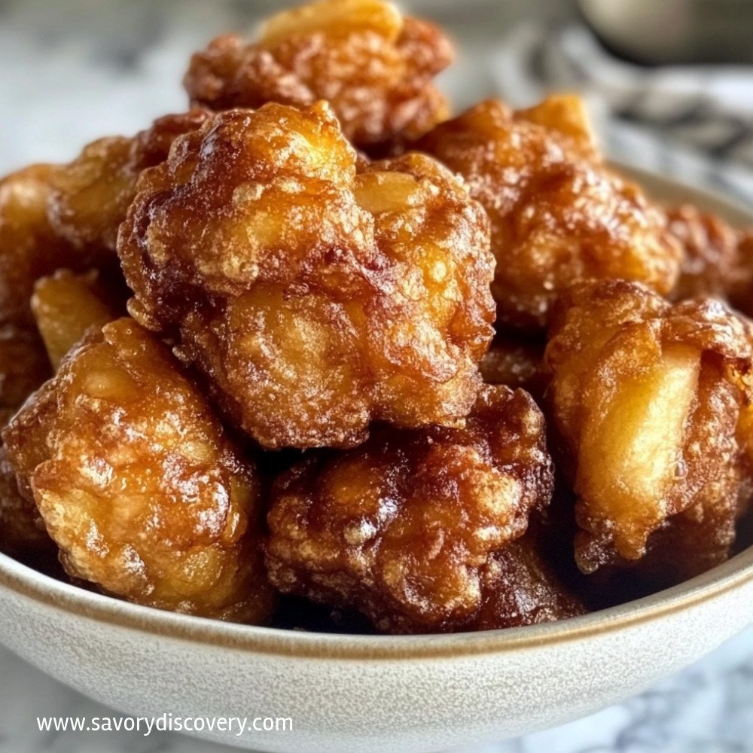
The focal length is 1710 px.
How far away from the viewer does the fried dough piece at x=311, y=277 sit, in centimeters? 26.5 cm
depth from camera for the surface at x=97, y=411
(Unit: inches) 10.6 in
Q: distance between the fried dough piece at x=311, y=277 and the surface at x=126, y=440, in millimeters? 39 mm
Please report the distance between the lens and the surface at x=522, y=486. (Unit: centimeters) 27.5 cm
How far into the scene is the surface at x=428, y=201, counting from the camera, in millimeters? 278 mm
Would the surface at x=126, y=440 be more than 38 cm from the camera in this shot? no
